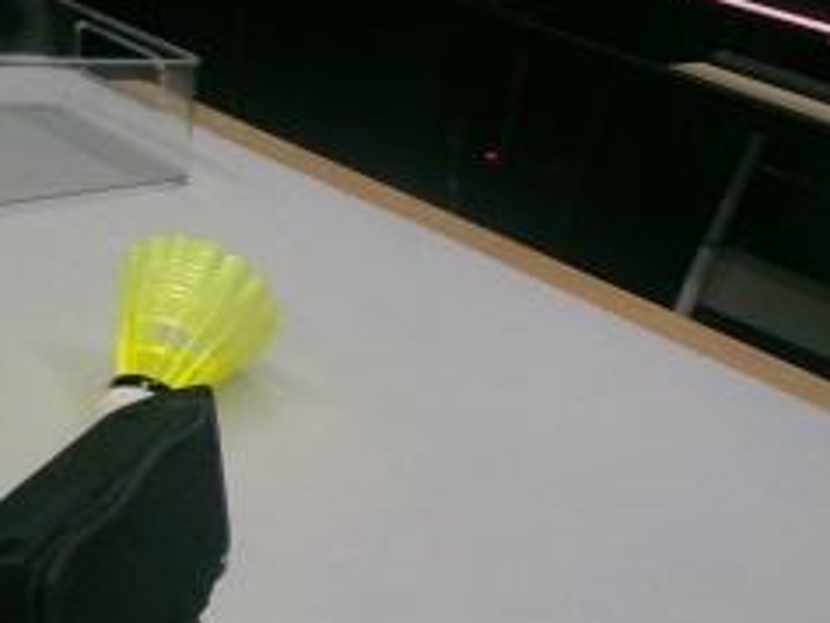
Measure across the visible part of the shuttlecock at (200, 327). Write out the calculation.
True span ~ 5.6 cm
Edge pixels: (122, 319), (272, 336)
Span in the image = sqrt((272 - 122)**2 + (336 - 319)**2) = 151 px
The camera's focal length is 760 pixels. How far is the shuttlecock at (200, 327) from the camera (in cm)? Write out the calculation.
Depth = focal length * true span / span in the image = 760 * 5.6 / 151 = 28.2 cm
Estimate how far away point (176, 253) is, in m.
0.28
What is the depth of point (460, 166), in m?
2.05
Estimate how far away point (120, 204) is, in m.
0.44
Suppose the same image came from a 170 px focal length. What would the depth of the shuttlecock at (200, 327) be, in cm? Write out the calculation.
Depth = focal length * true span / span in the image = 170 * 5.6 / 151 = 6.3 cm
